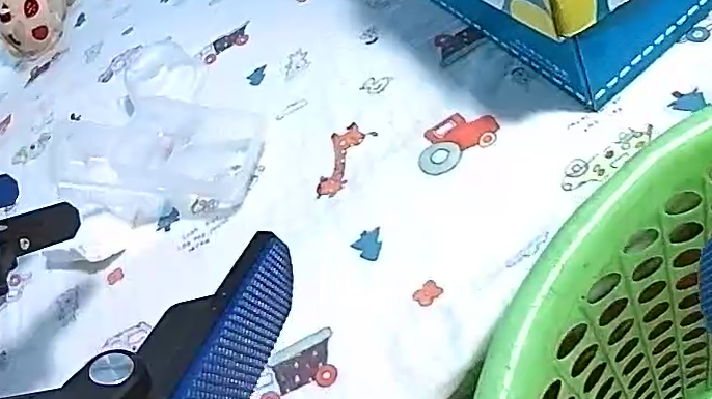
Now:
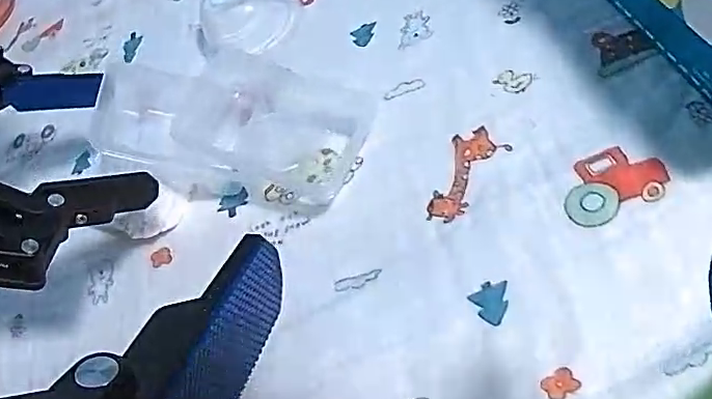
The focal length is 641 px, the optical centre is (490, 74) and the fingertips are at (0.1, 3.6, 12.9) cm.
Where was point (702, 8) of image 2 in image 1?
out of view
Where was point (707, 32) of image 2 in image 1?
[494, 0]
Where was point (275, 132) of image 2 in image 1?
[193, 158]
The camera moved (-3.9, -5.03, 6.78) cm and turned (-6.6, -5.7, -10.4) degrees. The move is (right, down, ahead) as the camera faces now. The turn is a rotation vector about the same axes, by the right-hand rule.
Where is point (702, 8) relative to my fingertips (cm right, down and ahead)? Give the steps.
In image 1: out of view, so can't triangulate
Depth by eye ≈ 22.4 cm
Right of the camera ≈ 7.7 cm
Down from the camera ≈ -2.4 cm
From the fingertips = (right, down, depth) - fingertips = (7.7, -2.4, 22.4) - (0.1, 3.6, 12.9) = (7.6, -6.0, 9.5) cm
Between the fingers? no
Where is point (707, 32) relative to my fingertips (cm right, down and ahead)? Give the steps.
In image 1: (494, 0)
Lens distortion: too large to triangulate
Depth by eye ≈ 22.7 cm
Right of the camera ≈ 8.0 cm
Down from the camera ≈ -1.6 cm
From the fingertips = (right, down, depth) - fingertips = (8.0, -1.6, 22.7) - (0.1, 3.6, 12.9) = (7.9, -5.2, 9.8) cm
Between the fingers? no
